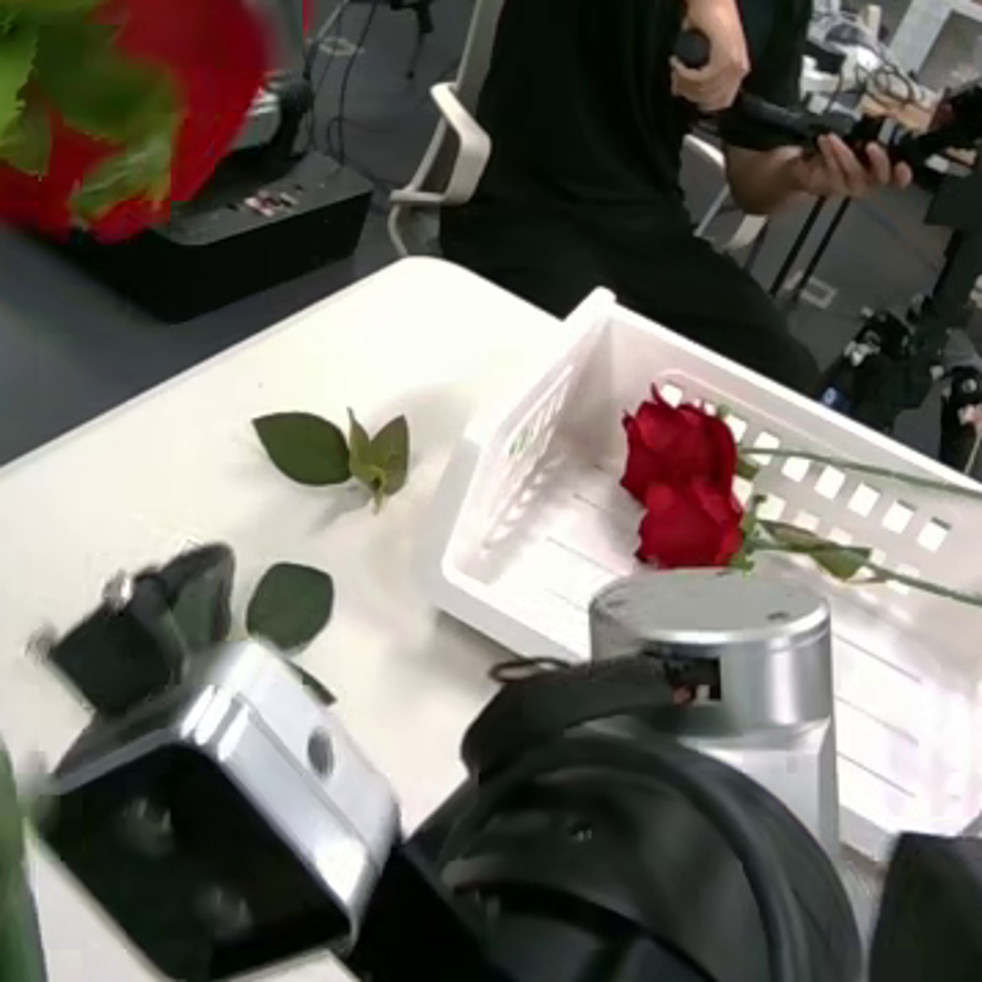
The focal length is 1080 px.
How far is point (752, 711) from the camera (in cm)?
26.0
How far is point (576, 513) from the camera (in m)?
0.734
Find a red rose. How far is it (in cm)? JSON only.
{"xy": [697, 518], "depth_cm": 67.2}
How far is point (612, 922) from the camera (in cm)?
17.8
